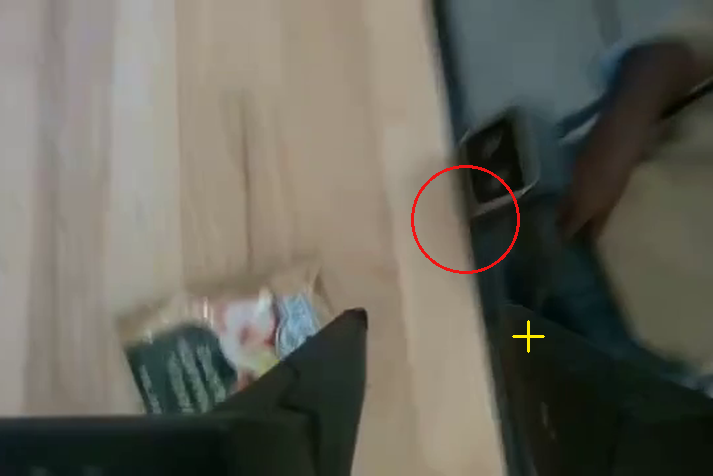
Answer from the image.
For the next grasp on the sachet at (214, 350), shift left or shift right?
left
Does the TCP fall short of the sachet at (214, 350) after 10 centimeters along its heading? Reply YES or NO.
NO
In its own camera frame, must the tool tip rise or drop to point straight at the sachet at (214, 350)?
down
